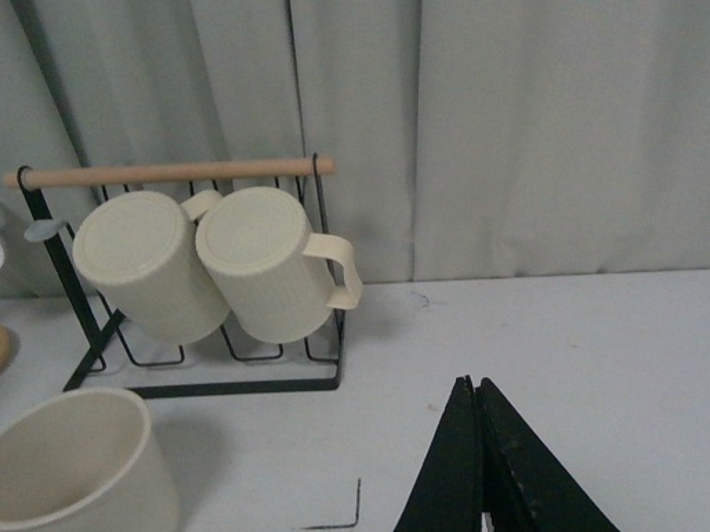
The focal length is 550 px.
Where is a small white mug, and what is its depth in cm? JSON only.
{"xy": [134, 252], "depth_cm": 35.5}
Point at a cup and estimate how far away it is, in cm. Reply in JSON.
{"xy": [76, 480], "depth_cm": 36.3}
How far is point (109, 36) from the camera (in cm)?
39.7
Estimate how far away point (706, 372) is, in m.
0.47
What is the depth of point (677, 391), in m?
0.45
